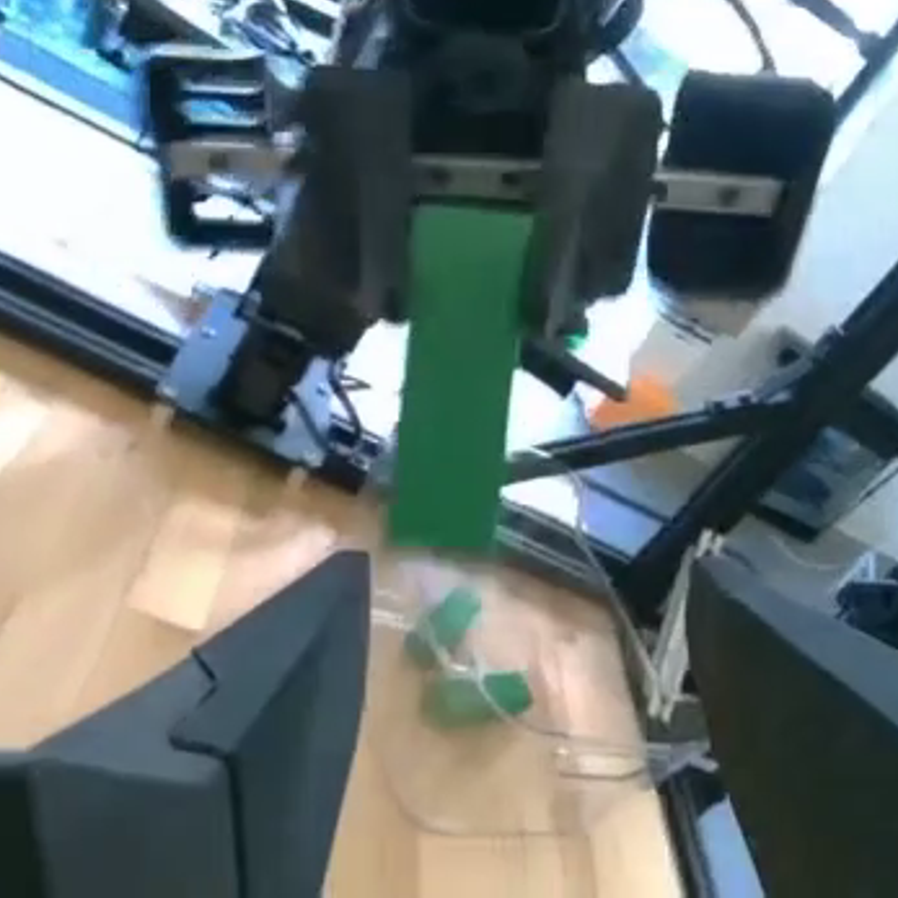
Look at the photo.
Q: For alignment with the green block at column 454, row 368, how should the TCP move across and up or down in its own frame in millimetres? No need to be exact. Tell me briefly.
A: It needs 9 millimeters to the left and 5 millimeters up.
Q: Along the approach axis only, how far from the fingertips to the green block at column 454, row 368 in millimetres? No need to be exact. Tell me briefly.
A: Approximately 89 millimeters.
